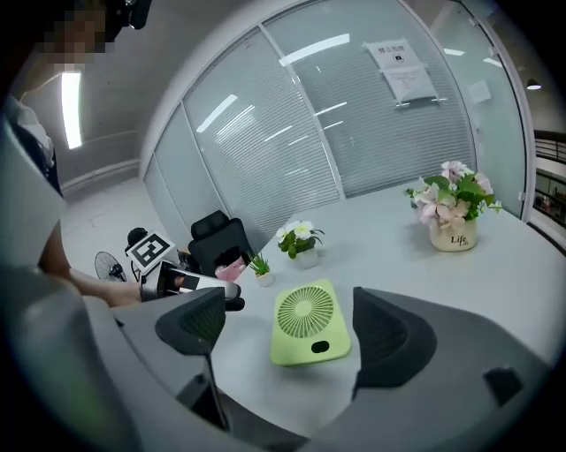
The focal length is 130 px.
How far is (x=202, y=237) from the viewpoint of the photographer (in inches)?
42.02

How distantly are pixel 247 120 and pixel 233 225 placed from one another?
878 mm

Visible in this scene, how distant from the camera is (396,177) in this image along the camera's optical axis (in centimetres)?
68.8

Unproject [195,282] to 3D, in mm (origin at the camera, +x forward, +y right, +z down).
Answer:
(150, -120, 76)

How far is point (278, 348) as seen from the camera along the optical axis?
0.584 feet

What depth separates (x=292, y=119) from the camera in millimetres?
760

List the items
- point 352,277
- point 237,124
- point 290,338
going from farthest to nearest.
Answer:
point 237,124 → point 352,277 → point 290,338

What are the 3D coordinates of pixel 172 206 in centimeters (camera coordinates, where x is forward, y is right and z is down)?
(178.0, -182.0, -30.0)

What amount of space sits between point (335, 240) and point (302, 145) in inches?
27.23

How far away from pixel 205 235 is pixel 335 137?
4.134 feet

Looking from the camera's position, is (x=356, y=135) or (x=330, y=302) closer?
(x=330, y=302)

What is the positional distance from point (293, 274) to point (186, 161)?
5.654 ft

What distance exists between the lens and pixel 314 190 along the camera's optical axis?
36.42 inches

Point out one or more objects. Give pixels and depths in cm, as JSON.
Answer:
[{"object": "fan", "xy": [309, 324], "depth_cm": 19.9}]

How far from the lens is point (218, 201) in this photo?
132.3cm

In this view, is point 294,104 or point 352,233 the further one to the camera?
point 294,104

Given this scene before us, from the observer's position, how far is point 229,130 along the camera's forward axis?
3.072 ft

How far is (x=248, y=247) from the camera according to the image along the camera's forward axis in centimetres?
115.0
